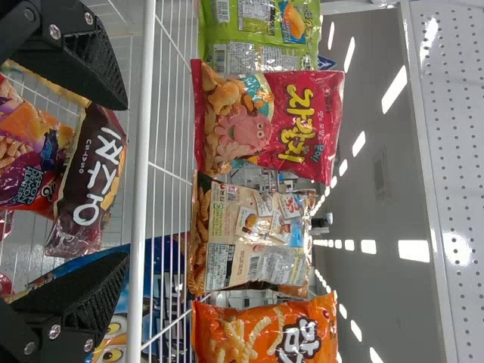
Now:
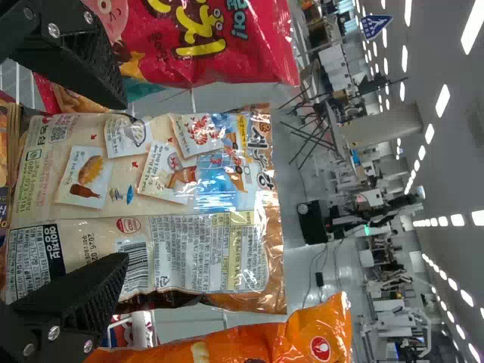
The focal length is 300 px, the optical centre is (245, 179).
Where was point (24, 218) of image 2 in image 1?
[218, 239]
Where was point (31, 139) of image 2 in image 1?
[214, 196]
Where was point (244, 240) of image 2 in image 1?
[301, 261]
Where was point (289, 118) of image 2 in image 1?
hidden
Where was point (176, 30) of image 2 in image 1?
[285, 149]
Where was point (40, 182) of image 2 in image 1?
[225, 222]
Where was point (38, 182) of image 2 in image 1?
[224, 222]
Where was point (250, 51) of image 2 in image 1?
[316, 167]
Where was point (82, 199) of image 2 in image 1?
[247, 234]
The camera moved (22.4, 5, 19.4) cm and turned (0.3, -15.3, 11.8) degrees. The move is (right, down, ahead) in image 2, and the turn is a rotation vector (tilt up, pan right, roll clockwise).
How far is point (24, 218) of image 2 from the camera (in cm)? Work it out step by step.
Match in image 1: (218, 239)
Lens distortion: small
Corrected for the turn = (218, 239) rotated by (-0.3, 15.3, -11.8) degrees = (312, 238)
Parallax in x = 312 − 24 = 288 px
Pixels from centre = 312 − 245 = 67 px
Depth = (focal length × move right − pixels from centre × move ahead) / parallax = (300 × 22.4 − 67 × 19.4) / 288 = (6720 − 1299.8) / 288 = 5420.2 / 288 = 18.8 cm
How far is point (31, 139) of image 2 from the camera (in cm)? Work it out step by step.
Match in image 1: (214, 196)
Lens distortion: small
Corrected for the turn = (214, 196) rotated by (-0.3, 15.3, -11.8) degrees = (298, 195)
Parallax in x = 298 − 31 = 267 px
Pixels from centre = 298 − 245 = 53 px
Depth = (focal length × move right − pixels from centre × move ahead) / parallax = (300 × 22.4 − 53 × 19.4) / 267 = (6720 − 1028.2) / 267 = 5691.8 / 267 = 21.3 cm
